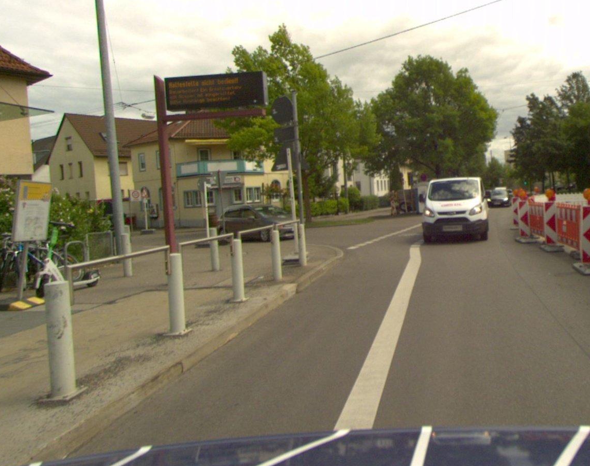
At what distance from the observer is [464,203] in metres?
13.7

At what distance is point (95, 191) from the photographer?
50.1 m

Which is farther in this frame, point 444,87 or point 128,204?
point 128,204

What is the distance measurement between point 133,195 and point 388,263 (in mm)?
41134

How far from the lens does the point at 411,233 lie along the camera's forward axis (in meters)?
18.1

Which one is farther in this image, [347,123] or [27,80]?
[347,123]

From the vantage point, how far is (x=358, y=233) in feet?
67.3

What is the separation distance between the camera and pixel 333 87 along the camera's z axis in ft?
84.9

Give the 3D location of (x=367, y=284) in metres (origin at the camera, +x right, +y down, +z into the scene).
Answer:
(1.40, 0.96, 8.69)

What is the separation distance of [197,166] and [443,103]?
19.1m

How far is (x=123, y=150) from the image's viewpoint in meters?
51.1

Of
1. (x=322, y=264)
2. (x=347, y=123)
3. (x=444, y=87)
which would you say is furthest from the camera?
(x=444, y=87)

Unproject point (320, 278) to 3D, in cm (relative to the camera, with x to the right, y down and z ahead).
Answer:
(59, 88, 932)

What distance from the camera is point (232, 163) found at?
1502 inches

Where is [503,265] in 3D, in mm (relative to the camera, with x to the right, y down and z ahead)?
(4414, 739, 9276)

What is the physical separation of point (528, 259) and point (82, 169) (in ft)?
162

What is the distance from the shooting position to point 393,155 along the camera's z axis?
111 ft

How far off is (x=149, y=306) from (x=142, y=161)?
125 ft

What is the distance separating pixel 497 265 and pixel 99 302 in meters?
7.22

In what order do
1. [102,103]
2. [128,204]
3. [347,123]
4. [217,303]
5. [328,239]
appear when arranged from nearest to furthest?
[217,303] → [102,103] → [328,239] → [347,123] → [128,204]

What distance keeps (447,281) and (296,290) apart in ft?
8.76

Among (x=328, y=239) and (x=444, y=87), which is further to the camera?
(x=444, y=87)

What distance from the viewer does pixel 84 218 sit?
50.4 feet
